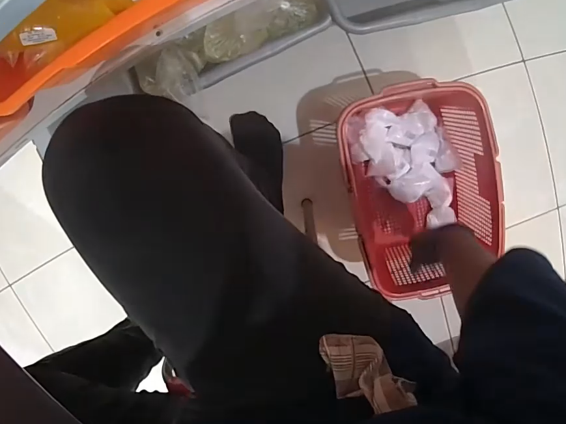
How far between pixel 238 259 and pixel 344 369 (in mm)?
132

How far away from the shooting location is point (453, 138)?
806mm

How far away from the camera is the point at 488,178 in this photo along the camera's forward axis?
2.280 ft

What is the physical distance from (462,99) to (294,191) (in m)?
0.420

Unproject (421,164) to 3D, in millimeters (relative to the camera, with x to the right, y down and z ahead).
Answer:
(303, -111, 843)

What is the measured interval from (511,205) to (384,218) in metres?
0.343

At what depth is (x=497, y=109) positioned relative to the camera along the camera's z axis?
833 mm

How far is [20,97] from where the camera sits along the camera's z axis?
0.958ft

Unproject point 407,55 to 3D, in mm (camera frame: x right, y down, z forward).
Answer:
(272, -358, 816)

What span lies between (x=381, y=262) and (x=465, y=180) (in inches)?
10.47

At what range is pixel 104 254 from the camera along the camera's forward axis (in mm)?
342

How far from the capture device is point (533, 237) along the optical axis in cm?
91.1

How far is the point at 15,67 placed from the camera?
1.015 feet

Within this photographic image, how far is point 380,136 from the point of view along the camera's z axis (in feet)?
2.707

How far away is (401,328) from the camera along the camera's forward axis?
0.413 m

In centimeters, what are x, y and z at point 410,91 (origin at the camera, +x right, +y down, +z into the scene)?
(22.1, -21.8, 66.1)
